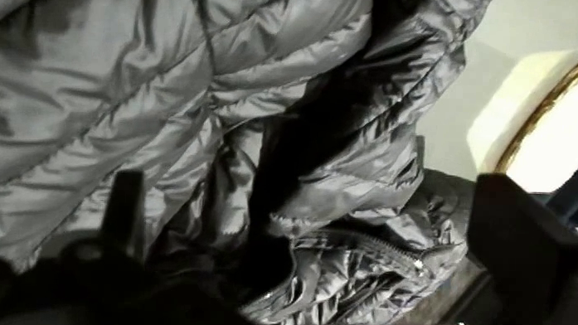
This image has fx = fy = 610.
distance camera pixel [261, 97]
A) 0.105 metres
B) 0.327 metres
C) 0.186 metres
B

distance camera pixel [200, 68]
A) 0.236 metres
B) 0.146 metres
A

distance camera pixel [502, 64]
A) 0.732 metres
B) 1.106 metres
A

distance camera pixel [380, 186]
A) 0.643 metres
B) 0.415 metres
B

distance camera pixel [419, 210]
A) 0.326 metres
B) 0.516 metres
B

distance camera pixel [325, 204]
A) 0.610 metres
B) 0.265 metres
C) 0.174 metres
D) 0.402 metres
D

